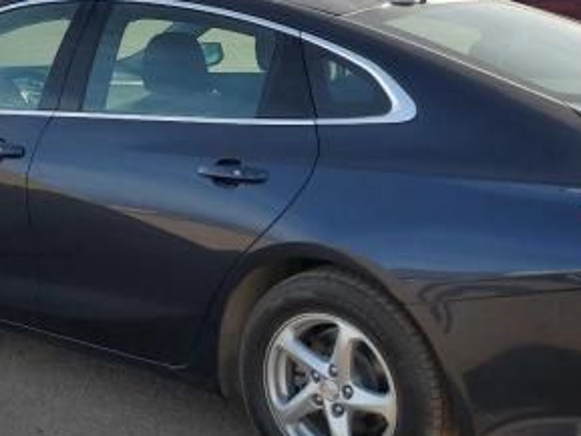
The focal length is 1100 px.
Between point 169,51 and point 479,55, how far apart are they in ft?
3.70

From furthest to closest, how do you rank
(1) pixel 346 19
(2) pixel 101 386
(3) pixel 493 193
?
(2) pixel 101 386 > (1) pixel 346 19 > (3) pixel 493 193

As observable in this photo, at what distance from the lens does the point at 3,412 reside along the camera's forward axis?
413 cm

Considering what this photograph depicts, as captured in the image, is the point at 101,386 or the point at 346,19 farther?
the point at 101,386

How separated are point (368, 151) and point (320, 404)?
2.65 ft

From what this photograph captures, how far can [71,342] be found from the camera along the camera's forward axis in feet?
13.5

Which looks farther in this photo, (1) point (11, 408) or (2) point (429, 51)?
(1) point (11, 408)

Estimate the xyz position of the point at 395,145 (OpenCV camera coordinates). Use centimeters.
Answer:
(30, -21, 322)

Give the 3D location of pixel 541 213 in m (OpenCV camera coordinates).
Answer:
(0.67, -0.01, 2.94)

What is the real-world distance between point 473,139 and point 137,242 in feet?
4.10

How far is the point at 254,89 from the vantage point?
143 inches

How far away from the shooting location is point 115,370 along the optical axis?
4.52 metres

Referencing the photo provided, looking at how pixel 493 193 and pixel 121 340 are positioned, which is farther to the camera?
pixel 121 340

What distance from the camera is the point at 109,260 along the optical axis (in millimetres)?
3853

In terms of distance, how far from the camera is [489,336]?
3.00 metres

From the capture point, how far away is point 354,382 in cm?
335

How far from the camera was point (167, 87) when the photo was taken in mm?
3878

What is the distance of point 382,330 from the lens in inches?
125

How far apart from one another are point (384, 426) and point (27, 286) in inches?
61.1

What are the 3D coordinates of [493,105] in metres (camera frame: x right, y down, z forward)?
(0.58, -0.32, 3.15)

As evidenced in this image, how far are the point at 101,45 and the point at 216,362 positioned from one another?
1.27m

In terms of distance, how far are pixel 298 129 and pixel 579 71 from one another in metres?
0.95

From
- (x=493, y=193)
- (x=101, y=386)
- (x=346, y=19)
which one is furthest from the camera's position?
(x=101, y=386)
